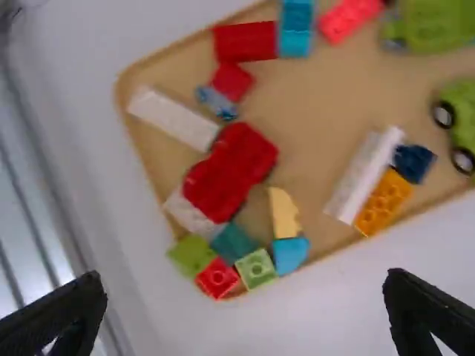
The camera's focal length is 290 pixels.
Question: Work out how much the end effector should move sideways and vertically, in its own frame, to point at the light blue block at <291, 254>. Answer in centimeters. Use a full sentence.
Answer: The sideways and vertical offset from the gripper's axis to the light blue block at <291, 254> is 4.3 cm to the right and 10.6 cm down.

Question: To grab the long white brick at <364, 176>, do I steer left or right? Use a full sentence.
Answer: To bring the tool in line with the long white brick at <364, 176>, nudge it right.

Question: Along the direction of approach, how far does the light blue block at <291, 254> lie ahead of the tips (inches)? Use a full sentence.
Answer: Ignoring sideways offset, the light blue block at <291, 254> is ahead of the fingertips along the gripper's axis by 5.5 in.

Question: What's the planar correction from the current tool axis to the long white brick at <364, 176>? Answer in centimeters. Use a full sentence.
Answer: To line the gripper up with the long white brick at <364, 176> in its own frame, it should move 10.7 cm to the right and 3.7 cm down.

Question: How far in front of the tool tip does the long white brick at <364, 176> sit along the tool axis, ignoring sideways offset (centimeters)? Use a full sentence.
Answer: The axial distance from the jaws to the long white brick at <364, 176> is 16.3 cm.

